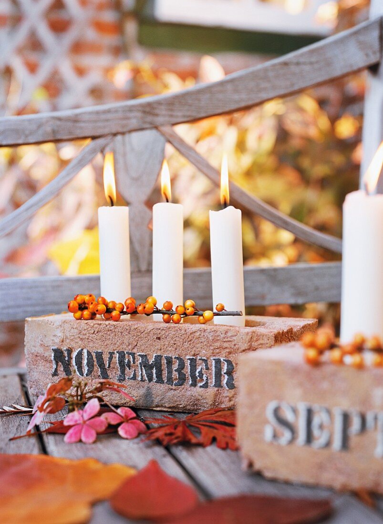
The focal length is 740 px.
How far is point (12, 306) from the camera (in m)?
0.674
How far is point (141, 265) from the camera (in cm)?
69.4
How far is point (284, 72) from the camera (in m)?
0.683
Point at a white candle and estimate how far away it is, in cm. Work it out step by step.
Location: (226, 256)
Edge pixels: (223, 156), (231, 325)
Span in the image = √((231 − 223)² + (325 − 156)²) = 169 px
True span ≈ 12.3 cm
Depth = focal length × true span ÷ span in the image = 740 × 12.3 ÷ 169 = 53.9 cm
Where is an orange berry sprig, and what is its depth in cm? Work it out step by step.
Location: (143, 308)
Edge pixels: (67, 307), (241, 313)
Span in the image = √((241 − 67)² + (313 − 307)²) = 174 px
True span ≈ 12.8 cm
Depth = focal length × true span ÷ span in the image = 740 × 12.8 ÷ 174 = 54.4 cm
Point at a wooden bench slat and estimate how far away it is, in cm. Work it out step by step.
Location: (250, 198)
Edge pixels: (158, 129), (341, 251)
Span in the image = √((341 − 158)² + (251 − 129)²) = 220 px
True span ≈ 20.9 cm
Depth = focal length × true span ÷ span in the image = 740 × 20.9 ÷ 220 = 70.3 cm
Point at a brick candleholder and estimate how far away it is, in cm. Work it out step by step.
Location: (151, 355)
Edge pixels: (27, 355), (313, 330)
Span in the image = √((313 − 27)² + (355 − 330)²) = 287 px
True span ≈ 20.8 cm
Depth = focal length × true span ÷ span in the image = 740 × 20.8 ÷ 287 = 53.6 cm
